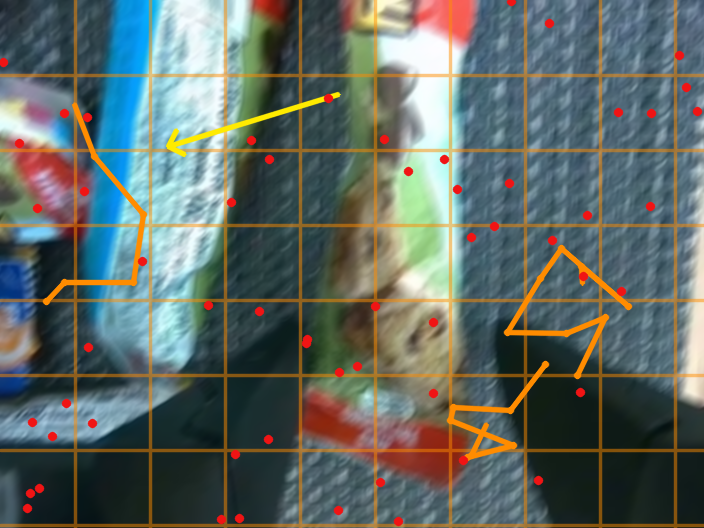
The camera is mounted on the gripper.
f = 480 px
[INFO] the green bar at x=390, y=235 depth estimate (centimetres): 8.8
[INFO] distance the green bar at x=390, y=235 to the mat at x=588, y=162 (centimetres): 5.3
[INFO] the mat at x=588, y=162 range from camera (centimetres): 10.6
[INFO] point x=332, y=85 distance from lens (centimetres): 11.1
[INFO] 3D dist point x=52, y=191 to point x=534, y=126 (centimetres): 10.7
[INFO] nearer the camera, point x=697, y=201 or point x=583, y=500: point x=583, y=500
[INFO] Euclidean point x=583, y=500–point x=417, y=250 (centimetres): 4.9
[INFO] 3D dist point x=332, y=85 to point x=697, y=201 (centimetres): 8.7
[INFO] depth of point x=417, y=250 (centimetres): 8.8
